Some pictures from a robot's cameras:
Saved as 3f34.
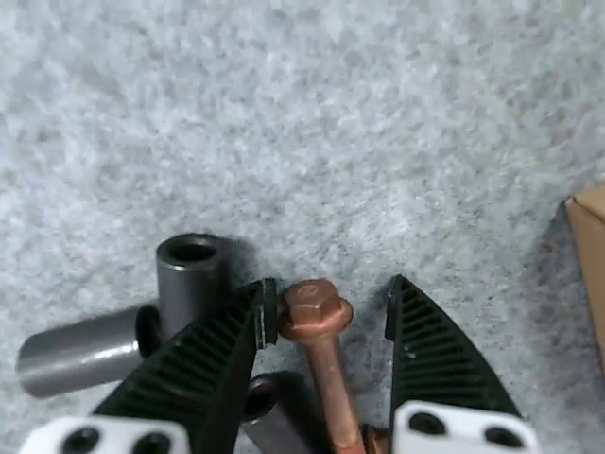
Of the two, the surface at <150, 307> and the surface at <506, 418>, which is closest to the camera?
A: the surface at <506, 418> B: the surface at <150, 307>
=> A
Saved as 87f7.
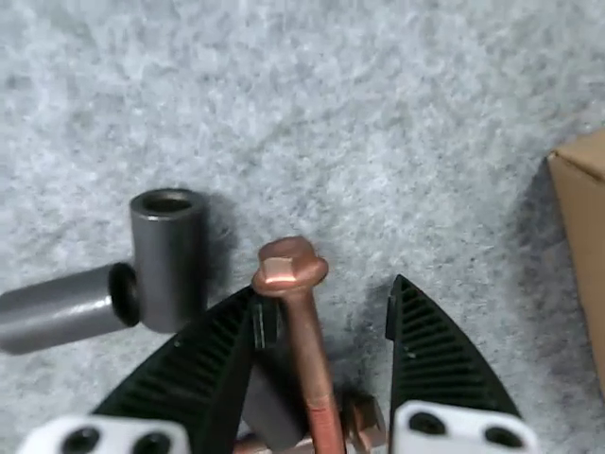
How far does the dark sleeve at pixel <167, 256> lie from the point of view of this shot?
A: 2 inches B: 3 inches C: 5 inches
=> C
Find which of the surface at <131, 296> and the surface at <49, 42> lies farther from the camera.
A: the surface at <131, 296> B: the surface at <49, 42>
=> A
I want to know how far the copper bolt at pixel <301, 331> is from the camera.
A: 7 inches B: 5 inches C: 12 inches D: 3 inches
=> B
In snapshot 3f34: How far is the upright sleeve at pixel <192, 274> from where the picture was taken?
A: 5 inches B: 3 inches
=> A
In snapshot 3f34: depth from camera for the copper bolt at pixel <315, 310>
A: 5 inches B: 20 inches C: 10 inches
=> A
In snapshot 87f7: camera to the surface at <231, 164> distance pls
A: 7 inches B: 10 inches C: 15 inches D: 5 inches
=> D
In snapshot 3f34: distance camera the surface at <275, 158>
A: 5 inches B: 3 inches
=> A
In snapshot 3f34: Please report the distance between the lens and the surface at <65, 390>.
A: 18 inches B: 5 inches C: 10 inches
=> B
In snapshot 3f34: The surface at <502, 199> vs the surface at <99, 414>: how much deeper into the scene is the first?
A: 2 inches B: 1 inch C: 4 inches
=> A
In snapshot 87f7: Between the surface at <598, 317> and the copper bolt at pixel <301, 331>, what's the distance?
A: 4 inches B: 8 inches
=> A
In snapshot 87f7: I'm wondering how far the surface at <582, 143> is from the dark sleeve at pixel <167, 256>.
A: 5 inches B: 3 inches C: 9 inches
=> A
